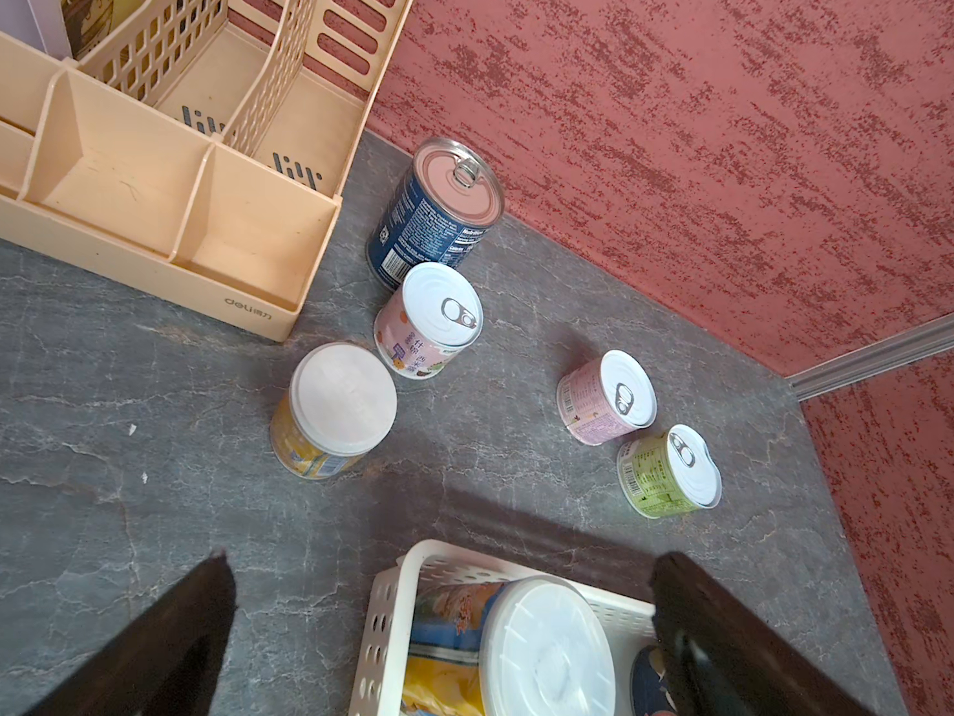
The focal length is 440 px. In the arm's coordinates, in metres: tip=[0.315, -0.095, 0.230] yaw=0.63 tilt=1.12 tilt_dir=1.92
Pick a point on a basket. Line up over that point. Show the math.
Basket: at (436, 563)
Going straight down, the gripper lands at: (256, 611)
Error right in the picture ≈ 0.076 m
Error up in the picture ≈ 0.020 m
Picture right, in the arm's axes = (cos(yaw), sin(yaw)) = (cos(0.63), sin(0.63)) = (0.808, 0.589)
Picture up, in the arm's axes = (-sin(yaw), cos(yaw)) = (-0.589, 0.808)
Move = error right × picture right + error up × picture up = 0.076 × (0.808, 0.589) + 0.020 × (-0.589, 0.808) = (0.050, 0.061) m
Target = tip + move = (0.315, -0.095) + (0.050, 0.061) = (0.365, -0.034) m
Length of the move = √(0.050² + 0.061²) = 0.079 m
Lined up already (within 0.02 m)? 0.079 ≥ 0.02, so no
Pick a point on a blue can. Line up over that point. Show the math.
Blue can: at (445, 209)
Going straight down, the gripper lands at: (256, 611)
Error right in the picture ≈ 0.066 m
Error up in the picture ≈ 0.244 m
Picture right, in the arm's axes = (cos(yaw), sin(yaw)) = (cos(0.63), sin(0.63)) = (0.808, 0.589)
Picture up, in the arm's axes = (-sin(yaw), cos(yaw)) = (-0.589, 0.808)
Move = error right × picture right + error up × picture up = 0.066 × (0.808, 0.589) + 0.244 × (-0.589, 0.808) = (-0.090, 0.236) m
Target = tip + move = (0.315, -0.095) + (-0.090, 0.236) = (0.225, 0.141) m
Length of the move = √((-0.090)² + 0.236²) = 0.253 m
Lined up already (within 0.02 m)? 0.253 ≥ 0.02, so no
